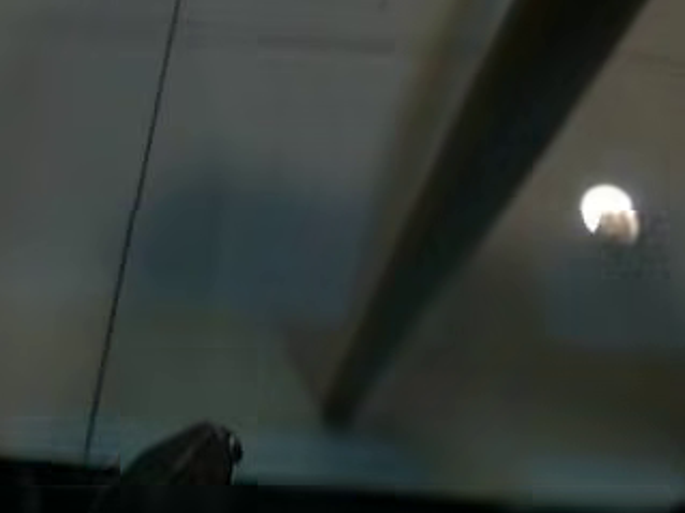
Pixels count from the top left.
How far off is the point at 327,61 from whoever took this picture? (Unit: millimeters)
936 mm
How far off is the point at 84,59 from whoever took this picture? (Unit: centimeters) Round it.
95 cm
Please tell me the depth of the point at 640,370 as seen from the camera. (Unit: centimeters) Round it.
80 cm
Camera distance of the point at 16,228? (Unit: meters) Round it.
0.88 m
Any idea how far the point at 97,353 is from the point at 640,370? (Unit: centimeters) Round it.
51 cm
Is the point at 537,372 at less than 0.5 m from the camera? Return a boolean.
false
